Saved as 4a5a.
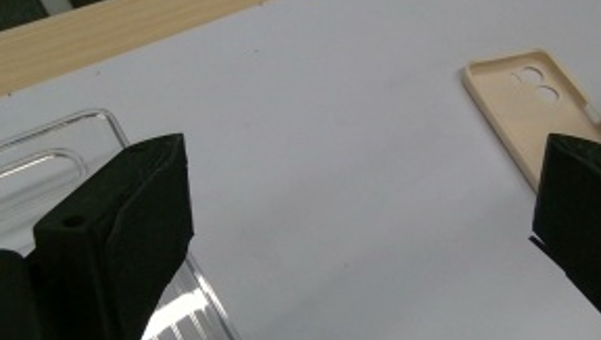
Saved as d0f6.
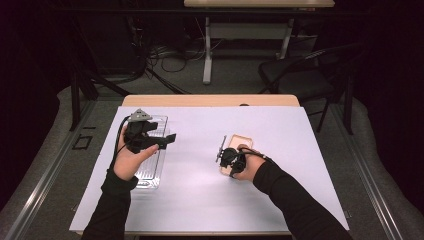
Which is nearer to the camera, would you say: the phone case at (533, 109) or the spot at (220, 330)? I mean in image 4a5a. spot at (220, 330)
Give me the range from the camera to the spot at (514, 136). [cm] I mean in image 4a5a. 31.2
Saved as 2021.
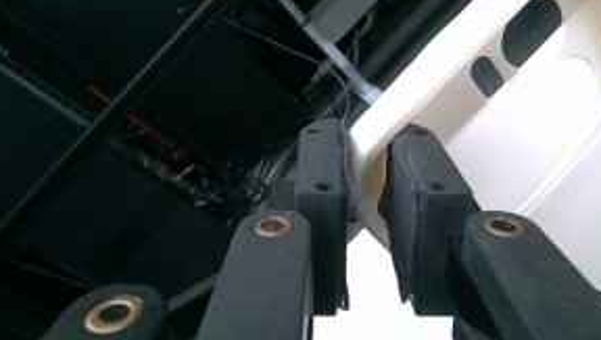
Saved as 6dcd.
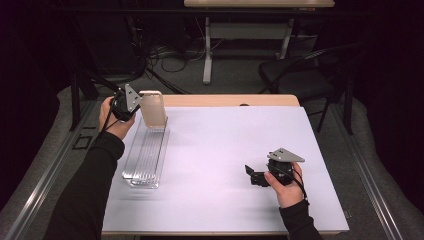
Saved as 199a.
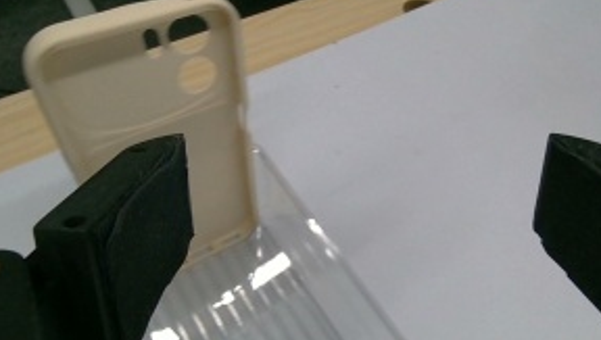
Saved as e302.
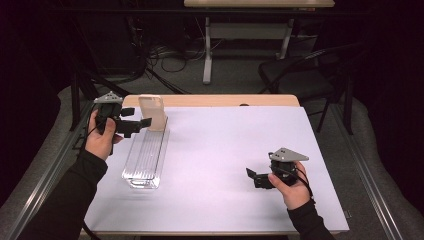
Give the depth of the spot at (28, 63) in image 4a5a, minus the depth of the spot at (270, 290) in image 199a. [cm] 7.9
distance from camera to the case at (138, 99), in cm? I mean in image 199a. 20.3
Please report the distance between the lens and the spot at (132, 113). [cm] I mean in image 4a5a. 31.2
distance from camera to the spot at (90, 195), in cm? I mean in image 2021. 121.0
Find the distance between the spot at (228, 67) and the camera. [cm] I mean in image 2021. 151.2
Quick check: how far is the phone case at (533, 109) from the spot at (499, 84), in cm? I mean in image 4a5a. 3.2
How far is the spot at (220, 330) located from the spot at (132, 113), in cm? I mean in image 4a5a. 16.0
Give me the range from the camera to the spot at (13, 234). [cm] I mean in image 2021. 93.0
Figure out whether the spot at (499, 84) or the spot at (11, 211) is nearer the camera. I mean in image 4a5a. spot at (11, 211)
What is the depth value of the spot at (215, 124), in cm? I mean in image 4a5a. 31.0
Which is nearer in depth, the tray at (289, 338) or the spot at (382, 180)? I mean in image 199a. tray at (289, 338)
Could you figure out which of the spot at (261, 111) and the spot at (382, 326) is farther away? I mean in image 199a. spot at (261, 111)
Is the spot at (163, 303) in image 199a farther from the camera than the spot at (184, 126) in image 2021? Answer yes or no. no
